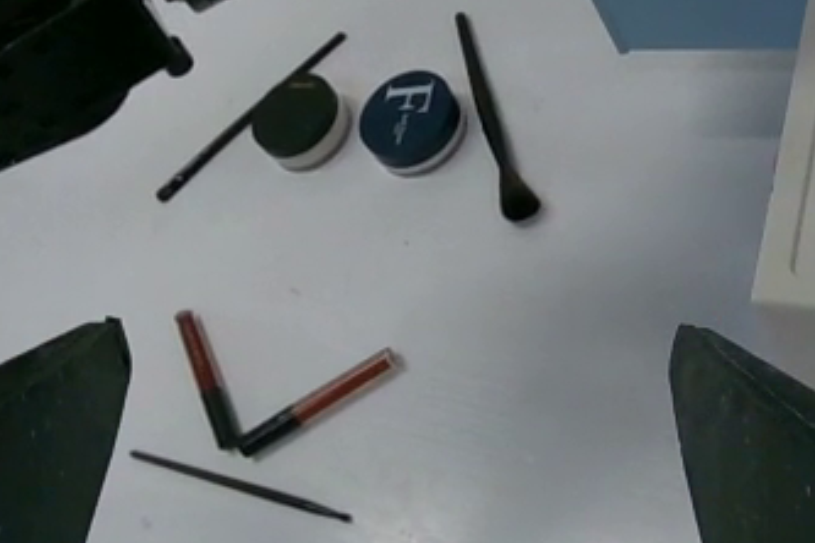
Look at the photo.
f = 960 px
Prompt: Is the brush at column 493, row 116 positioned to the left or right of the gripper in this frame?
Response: right

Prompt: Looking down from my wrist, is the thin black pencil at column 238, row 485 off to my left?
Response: Yes.

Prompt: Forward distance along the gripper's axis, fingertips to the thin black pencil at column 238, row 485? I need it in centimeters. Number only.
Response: 15.4

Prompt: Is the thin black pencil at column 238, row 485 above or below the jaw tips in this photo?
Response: Below.

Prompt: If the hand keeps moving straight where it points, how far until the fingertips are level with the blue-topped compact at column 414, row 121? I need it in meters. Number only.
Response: 0.341

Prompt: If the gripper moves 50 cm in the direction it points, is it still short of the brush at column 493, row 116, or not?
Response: No.

